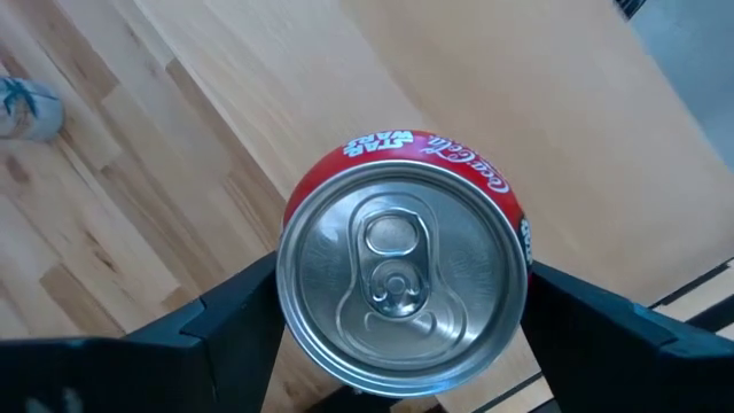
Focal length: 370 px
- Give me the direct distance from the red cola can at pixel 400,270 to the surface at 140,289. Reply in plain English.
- 40.8cm
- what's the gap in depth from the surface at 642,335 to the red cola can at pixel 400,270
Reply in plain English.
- I'd say 2.1cm.
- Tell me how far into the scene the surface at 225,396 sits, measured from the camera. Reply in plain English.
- 6.8cm.
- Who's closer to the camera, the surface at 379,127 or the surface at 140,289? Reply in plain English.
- Closer: the surface at 379,127
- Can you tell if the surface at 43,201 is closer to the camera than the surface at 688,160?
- nope
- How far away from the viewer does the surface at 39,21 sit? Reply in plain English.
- 36.2cm, roughly.
